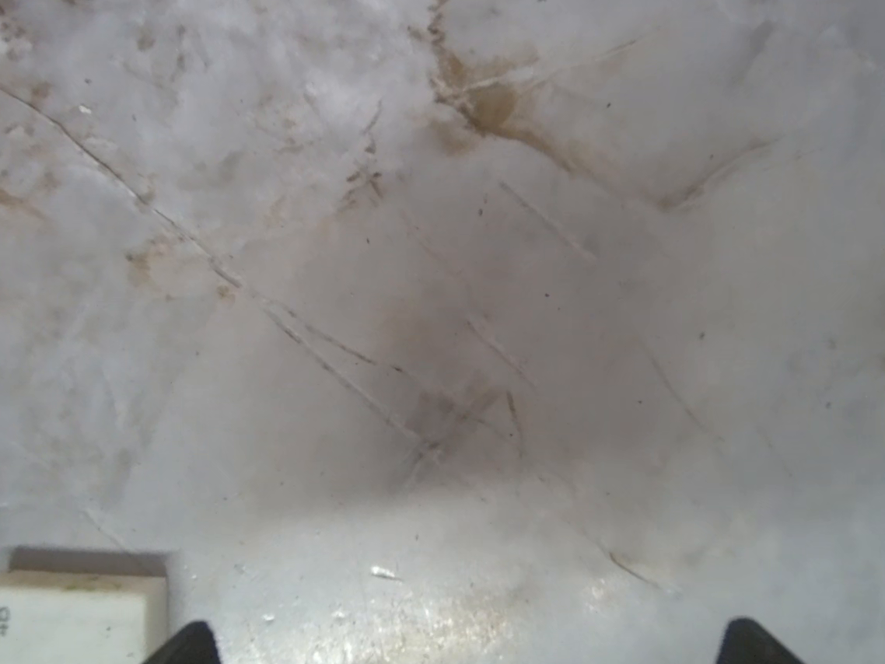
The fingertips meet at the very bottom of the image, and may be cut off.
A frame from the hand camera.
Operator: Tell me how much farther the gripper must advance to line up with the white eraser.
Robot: 2.5 cm
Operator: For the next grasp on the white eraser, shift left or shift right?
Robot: Left
